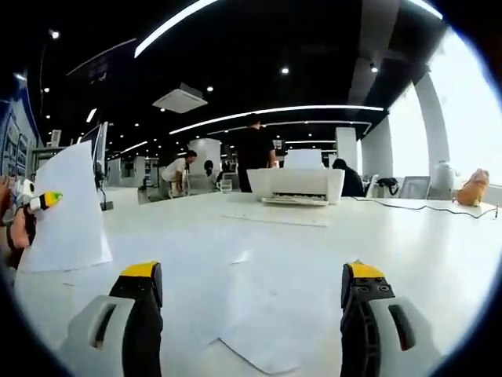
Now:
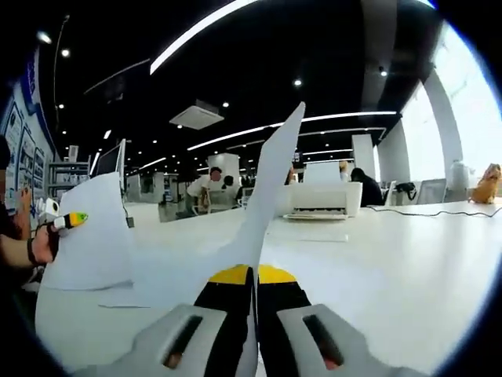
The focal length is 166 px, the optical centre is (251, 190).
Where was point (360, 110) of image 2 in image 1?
[346, 103]
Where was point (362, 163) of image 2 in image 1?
[345, 155]
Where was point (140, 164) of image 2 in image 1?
[122, 148]
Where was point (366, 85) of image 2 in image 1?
[355, 79]
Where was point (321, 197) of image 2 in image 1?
[300, 183]
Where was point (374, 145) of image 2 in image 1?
[358, 139]
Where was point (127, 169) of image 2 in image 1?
[108, 153]
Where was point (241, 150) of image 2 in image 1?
[223, 135]
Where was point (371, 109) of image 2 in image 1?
[358, 103]
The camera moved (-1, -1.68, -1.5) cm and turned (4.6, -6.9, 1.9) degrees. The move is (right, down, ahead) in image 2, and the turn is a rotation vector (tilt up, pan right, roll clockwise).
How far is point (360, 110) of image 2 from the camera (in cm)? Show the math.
Match in image 1: (346, 103)
Lens distortion: too large to triangulate
Depth by eye ≈ 308.5 cm
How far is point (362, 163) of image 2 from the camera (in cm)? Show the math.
Match in image 1: (345, 155)
Lens distortion: too large to triangulate
Depth by eye ≈ 444.3 cm
